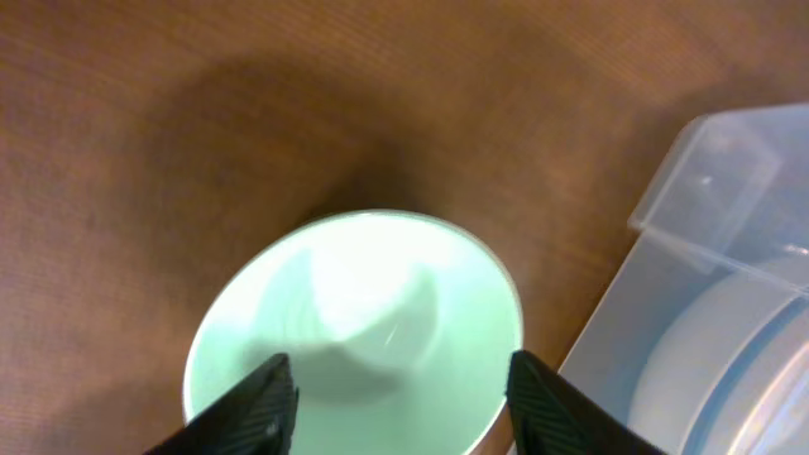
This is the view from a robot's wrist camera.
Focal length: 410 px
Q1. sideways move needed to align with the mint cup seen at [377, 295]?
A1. It comes to 12 millimetres left.

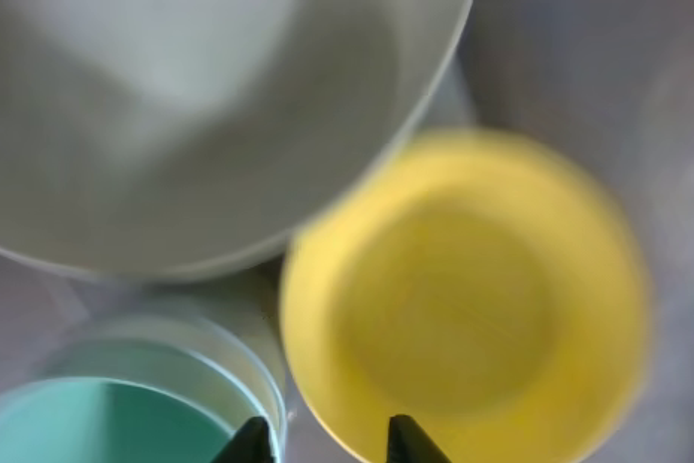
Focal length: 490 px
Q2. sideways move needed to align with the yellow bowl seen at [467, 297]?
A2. It comes to 65 millimetres right.

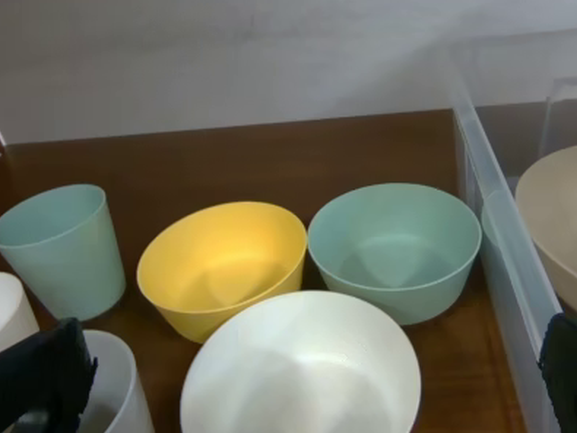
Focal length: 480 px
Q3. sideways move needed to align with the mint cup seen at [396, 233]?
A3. It comes to 61 millimetres right.

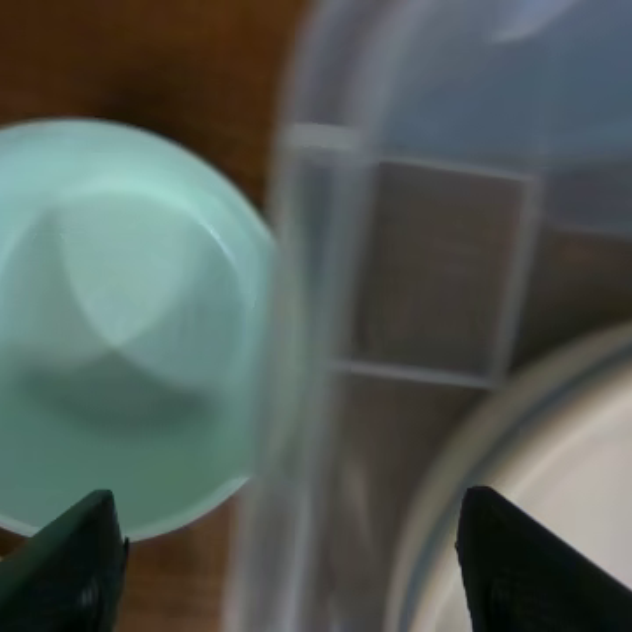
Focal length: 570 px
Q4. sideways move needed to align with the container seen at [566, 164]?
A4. It comes to 96 millimetres right.

